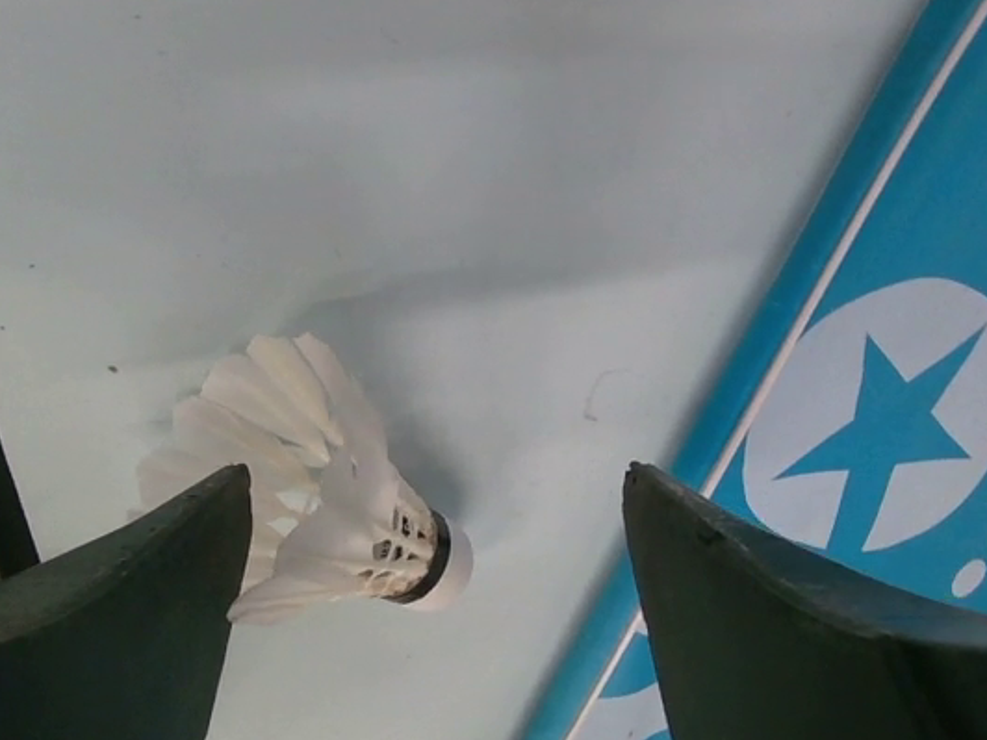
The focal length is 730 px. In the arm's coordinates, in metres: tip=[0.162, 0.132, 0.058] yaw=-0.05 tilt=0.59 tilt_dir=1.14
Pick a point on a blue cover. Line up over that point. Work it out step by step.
Blue cover: at (882, 455)
Spot straight below the gripper: (396, 405)
Offset right in the image ≈ 0.152 m
Offset up in the image ≈ -0.028 m
Image right, in the arm's axes = (cos(yaw), sin(yaw)) = (cos(-0.05), sin(-0.05)) = (0.999, -0.050)
Image up, in the arm's axes = (-sin(yaw), cos(yaw)) = (0.050, 0.999)
Move = offset right × image right + offset up × image up = 0.152 × (0.999, -0.050) + (-0.028) × (0.050, 0.999) = (0.150, -0.036) m
Target = tip + move = (0.162, 0.132) + (0.150, -0.036) = (0.312, 0.096) m
Length of the move = √(0.150² + (-0.036)²) = 0.154 m
Lined up before moving (within 0.02 m)? 0.154 ≥ 0.02, so no
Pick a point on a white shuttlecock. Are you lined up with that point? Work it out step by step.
White shuttlecock: at (342, 529)
Spot straight below the gripper: (396, 405)
Offset right in the image ≈ -0.020 m
Offset up in the image ≈ -0.007 m
Image right, in the arm's axes = (cos(yaw), sin(yaw)) = (cos(-0.05), sin(-0.05)) = (0.999, -0.050)
Image up, in the arm's axes = (-sin(yaw), cos(yaw)) = (0.050, 0.999)
Move = offset right × image right + offset up × image up = -0.020 × (0.999, -0.050) + (-0.007) × (0.050, 0.999) = (-0.020, -0.006) m
Target = tip + move = (0.162, 0.132) + (-0.020, -0.006) = (0.142, 0.126) m
Length of the move = √((-0.020)² + (-0.006)²) = 0.021 m
Lined up (within 0.02 m)? 0.021 ≥ 0.02, so no
